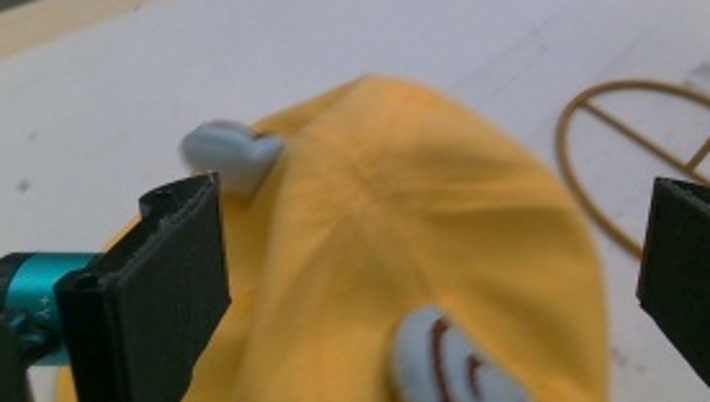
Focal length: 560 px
depth of the surface at [538, 78]:
14 inches
3D distance between the surface at [672, 19] and the surface at [78, 333]:
19 inches
more remote of the surface at [672, 19] and the surface at [600, 362]:
the surface at [672, 19]
the surface at [423, 251] range from camera:
6 inches
depth of the surface at [379, 1]:
15 inches
viewer distance to the surface at [78, 333]:
3 inches
the surface at [459, 96] camera distance:
13 inches
Euclidean distance the surface at [423, 251] to the surface at [459, 96]:
8 inches
